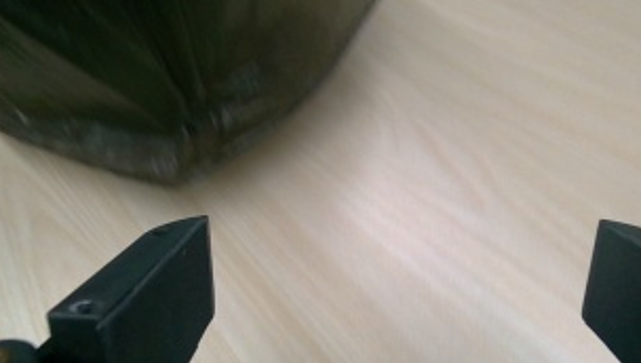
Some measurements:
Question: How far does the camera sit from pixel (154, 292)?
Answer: Looks like 0.074 metres.

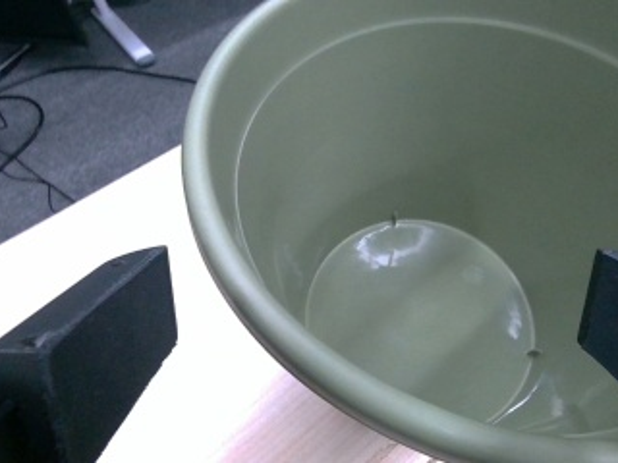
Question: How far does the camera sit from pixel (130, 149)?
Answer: Looks like 1.377 metres.

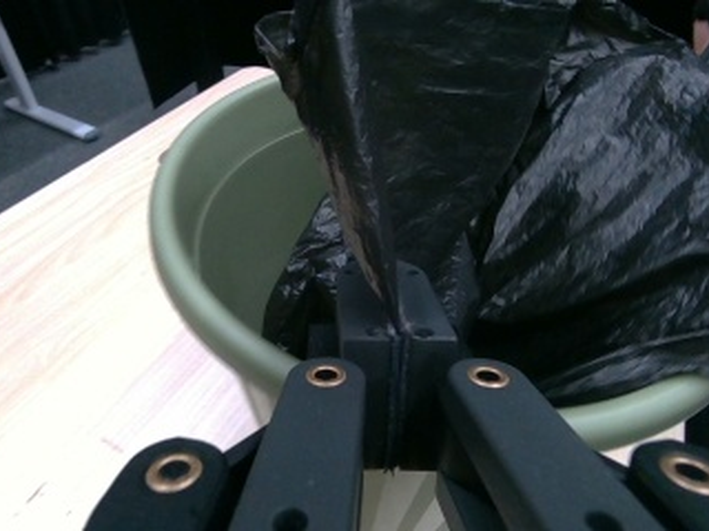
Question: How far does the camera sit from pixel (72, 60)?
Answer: Looks like 2.234 metres.

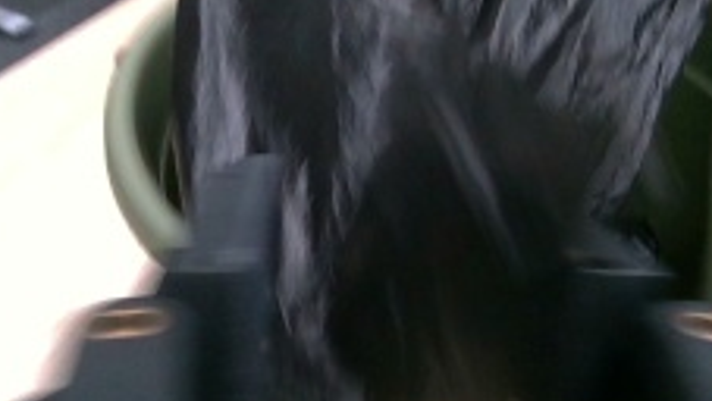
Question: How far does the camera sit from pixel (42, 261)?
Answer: Looks like 0.403 metres.

